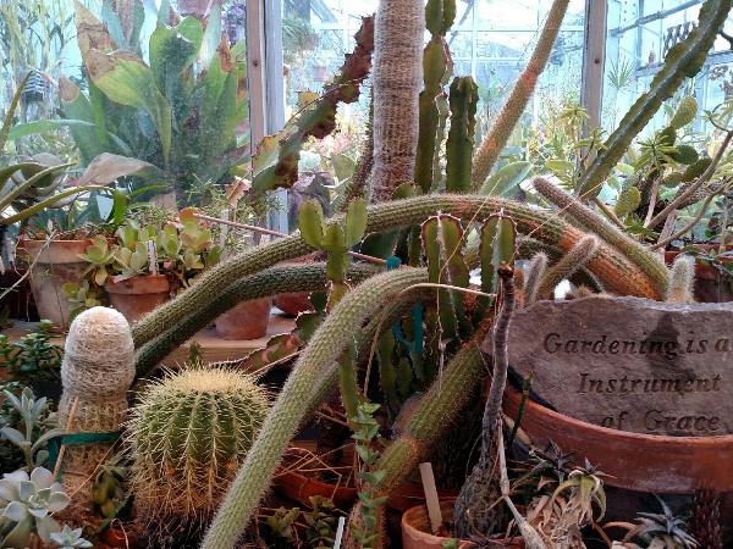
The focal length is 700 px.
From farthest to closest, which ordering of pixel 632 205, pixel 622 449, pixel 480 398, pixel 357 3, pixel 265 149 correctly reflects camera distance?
pixel 357 3, pixel 265 149, pixel 632 205, pixel 480 398, pixel 622 449

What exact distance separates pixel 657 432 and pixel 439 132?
0.56 metres

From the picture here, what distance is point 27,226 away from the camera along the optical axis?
4.81ft

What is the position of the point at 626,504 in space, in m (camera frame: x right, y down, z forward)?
(0.24, 0.22, 0.65)

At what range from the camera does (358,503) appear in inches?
28.8

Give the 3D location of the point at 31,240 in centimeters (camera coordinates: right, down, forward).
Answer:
(-62, -6, 132)

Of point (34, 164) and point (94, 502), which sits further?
point (34, 164)

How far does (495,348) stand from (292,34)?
60.6 inches

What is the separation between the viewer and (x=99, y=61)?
195 cm

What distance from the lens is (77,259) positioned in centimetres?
127

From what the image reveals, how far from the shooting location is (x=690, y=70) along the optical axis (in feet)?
3.35

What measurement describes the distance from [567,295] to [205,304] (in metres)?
0.48

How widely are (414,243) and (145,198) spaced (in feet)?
4.18

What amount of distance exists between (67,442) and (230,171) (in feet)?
4.19

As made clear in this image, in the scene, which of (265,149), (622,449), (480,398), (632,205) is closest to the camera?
(622,449)

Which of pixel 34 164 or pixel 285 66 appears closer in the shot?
pixel 34 164

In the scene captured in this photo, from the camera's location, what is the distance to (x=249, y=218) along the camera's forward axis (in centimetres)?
150

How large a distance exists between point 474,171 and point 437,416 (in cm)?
50

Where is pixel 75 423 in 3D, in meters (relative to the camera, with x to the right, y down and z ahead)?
(-0.34, 0.18, 0.84)

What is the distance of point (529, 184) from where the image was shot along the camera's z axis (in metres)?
1.10

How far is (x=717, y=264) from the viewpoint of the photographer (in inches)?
37.0

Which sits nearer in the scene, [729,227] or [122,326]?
[122,326]

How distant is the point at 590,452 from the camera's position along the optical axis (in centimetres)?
64
